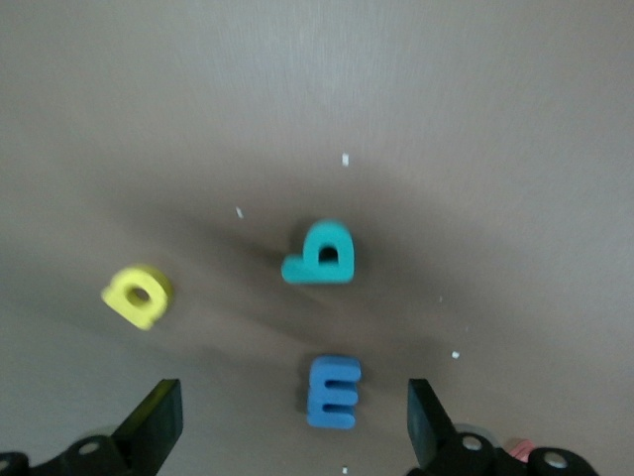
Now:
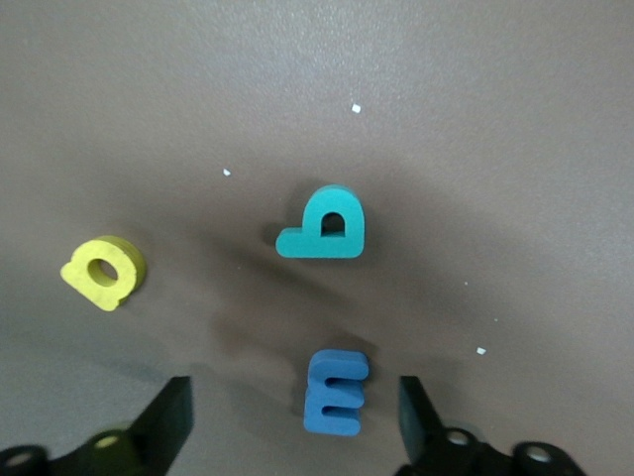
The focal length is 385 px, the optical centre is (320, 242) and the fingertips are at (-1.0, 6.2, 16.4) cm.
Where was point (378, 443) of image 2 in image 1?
[371, 434]
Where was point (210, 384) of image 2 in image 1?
[227, 387]
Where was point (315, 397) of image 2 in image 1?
[316, 397]
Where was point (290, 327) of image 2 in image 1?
[293, 337]
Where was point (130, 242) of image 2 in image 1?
[159, 271]
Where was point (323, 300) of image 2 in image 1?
[321, 316]
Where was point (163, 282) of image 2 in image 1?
[188, 303]
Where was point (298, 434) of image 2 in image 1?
[303, 428]
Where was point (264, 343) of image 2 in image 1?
[271, 352]
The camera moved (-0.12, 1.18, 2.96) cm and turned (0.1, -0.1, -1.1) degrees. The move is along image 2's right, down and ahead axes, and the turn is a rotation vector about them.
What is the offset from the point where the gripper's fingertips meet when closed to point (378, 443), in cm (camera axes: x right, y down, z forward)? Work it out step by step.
In image 1: (371, 434)
Lens distortion: small, but there's too little parallax to triangulate reliably
Depth by eye ~ 17.0 cm
Right of the camera = (x - centre x) * depth / focal length = (378 - 320) * 17.0 / 385 = 2.6 cm
Down from the camera = (y - centre y) * depth / focal length = (443 - 242) * 17.0 / 385 = 8.9 cm
Offset = (right, down, depth) - fingertips = (2.6, 8.9, 17.0) - (-1.0, 6.2, 16.4) = (3.6, 2.7, 0.6) cm
Would the fingertips close on that exact spot? no
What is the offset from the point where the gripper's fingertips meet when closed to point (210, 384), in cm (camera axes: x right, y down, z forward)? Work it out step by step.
In image 1: (227, 387)
Lens distortion: small
With the camera's turn undone = (227, 387) rotated by (-0.1, 0.1, 1.1) degrees = (225, 386)
Disparity in x = 225 - 210 = 15 px
Pixels from centre = 225 - 320 = -95 px
Depth = (focal length * move right - pixels from centre * move ahead) / disparity = (385 * (-0.12) - (-95) * 2.96) / 15 = (-46.2 - (-281.2)) / 15 = 235 / 15 = 15.7 cm
Right of the camera = (x - centre x) * depth / focal length = (210 - 320) * 15.7 / 385 = -4.5 cm
Down from the camera = (y - centre y) * depth / focal length = (384 - 242) * 15.7 / 385 = 5.8 cm
Offset = (right, down, depth) - fingertips = (-4.5, 5.8, 15.7) - (-1.0, 6.2, 16.4) = (-3.5, -0.4, -0.7) cm
Would the fingertips close on that exact spot? maybe
